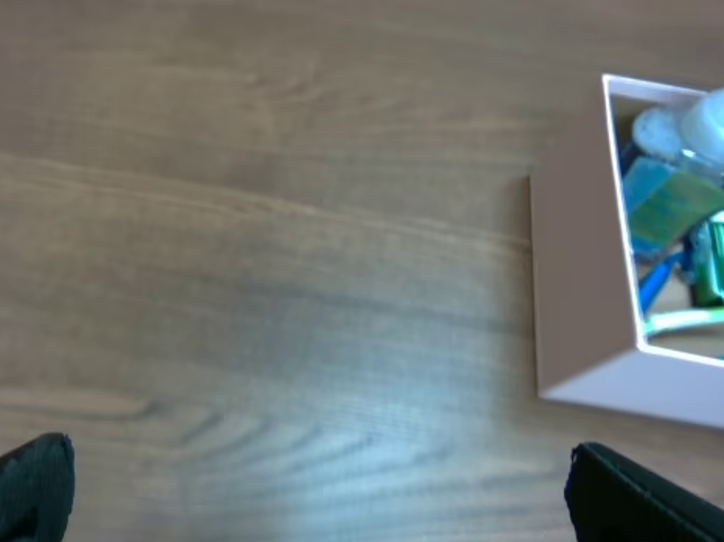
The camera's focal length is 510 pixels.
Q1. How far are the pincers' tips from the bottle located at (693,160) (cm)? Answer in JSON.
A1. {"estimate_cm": 30.6}

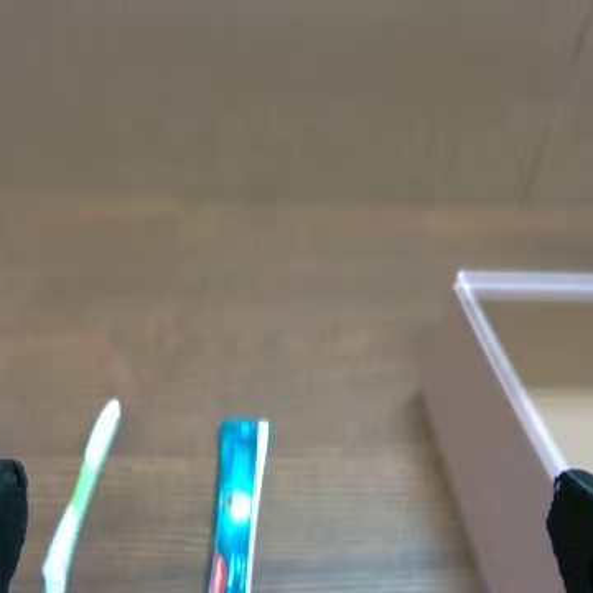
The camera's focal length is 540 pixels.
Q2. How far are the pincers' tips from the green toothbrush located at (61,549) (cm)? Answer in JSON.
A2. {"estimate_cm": 23.7}

